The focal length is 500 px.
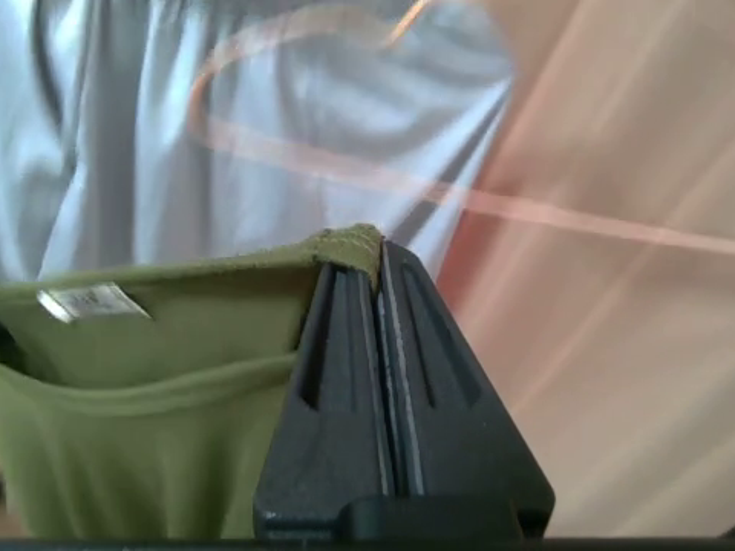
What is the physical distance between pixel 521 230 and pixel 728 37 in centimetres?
23.4

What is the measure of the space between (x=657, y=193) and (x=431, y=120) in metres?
0.230

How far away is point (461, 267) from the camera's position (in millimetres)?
605

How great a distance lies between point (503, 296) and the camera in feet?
1.944

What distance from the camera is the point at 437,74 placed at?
0.510 m

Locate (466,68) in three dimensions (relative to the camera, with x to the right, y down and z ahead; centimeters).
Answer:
(9.9, -20.9, 50.5)

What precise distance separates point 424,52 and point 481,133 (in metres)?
0.102

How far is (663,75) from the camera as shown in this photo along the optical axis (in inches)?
17.43

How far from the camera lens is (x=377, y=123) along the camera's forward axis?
53.6 cm

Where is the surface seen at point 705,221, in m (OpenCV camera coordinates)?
(0.306, -0.049, 0.467)

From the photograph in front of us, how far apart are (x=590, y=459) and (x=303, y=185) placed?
0.470m

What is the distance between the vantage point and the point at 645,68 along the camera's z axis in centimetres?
44.7

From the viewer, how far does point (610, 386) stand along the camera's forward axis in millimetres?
567

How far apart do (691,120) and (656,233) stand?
10.5cm

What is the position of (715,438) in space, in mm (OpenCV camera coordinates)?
(356, 167, 525)

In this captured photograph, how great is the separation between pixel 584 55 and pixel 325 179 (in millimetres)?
280

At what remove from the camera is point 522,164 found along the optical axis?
526 millimetres

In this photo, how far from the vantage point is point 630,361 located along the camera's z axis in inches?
21.48
